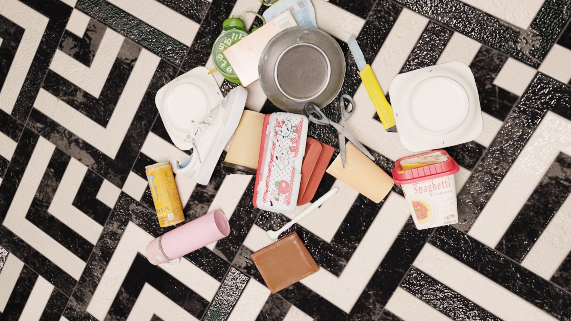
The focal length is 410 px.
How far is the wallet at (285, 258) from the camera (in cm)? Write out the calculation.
Edges: (260, 275), (308, 250)
Physical size parallel to the image plane: about 11.8 cm
Size in the image = sqrt((308 - 260)^2 + (275 - 250)^2) = 54 px
Depth = focal length * physical size / size in the image = 410 * 11.8 / 54 = 89.6 cm
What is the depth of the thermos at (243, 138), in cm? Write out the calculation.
Edges: (248, 109), (237, 174)
Physical size parallel to the image plane: about 14.0 cm
Size in the image = sqrt((248 - 237)^2 + (174 - 109)^2) = 66 px
Depth = focal length * physical size / size in the image = 410 * 14.0 / 66 = 87.0 cm
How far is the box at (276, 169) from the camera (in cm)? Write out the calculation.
Edges: (287, 112), (272, 212)
Physical size parallel to the image plane: about 20.6 cm
Size in the image = sqrt((287 - 272)^2 + (212 - 112)^2) = 101 px
Depth = focal length * physical size / size in the image = 410 * 20.6 / 101 = 83.6 cm
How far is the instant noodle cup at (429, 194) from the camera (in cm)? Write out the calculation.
Edges: (425, 152), (425, 229)
Physical size parallel to the image plane: about 14.7 cm
Size in the image = 229 - 152 = 77 px
Depth = focal length * physical size / size in the image = 410 * 14.7 / 77 = 78.3 cm
